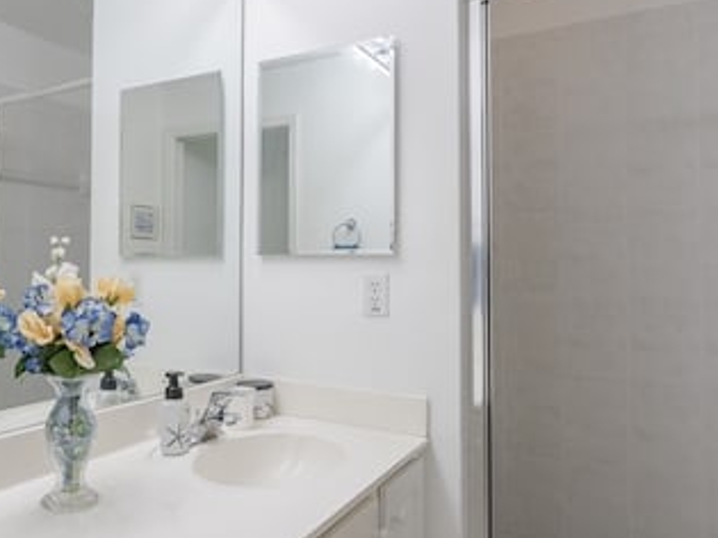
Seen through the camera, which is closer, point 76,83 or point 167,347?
point 76,83

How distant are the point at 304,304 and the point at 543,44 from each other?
1.36 metres

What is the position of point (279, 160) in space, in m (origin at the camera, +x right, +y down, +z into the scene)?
(-0.23, -0.30, 1.65)

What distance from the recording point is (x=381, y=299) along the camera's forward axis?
59.7 inches

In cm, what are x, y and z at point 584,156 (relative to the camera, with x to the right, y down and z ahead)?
(74, -39, 222)

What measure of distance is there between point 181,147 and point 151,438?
78 centimetres

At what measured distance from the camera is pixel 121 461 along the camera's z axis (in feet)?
3.85

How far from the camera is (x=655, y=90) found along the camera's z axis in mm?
2145

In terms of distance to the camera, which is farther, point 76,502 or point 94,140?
point 94,140

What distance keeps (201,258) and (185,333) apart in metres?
0.21

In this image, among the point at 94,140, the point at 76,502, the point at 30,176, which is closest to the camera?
the point at 76,502

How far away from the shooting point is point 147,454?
1.23m

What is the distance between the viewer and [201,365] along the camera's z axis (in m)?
1.57

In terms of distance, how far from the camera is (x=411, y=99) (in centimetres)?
151

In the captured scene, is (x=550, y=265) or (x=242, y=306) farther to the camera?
(x=550, y=265)

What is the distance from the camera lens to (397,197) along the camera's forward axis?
1.52m

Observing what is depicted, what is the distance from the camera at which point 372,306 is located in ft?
4.99

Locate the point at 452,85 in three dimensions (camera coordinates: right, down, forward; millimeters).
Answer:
(205, -435, 1479)

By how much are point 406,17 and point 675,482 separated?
1.67m

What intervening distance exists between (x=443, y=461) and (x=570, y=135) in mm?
1305

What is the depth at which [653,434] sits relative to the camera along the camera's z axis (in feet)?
7.01

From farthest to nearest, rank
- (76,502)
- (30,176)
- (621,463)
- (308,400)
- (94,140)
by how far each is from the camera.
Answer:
(621,463) → (308,400) → (94,140) → (30,176) → (76,502)

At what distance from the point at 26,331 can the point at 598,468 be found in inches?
76.7
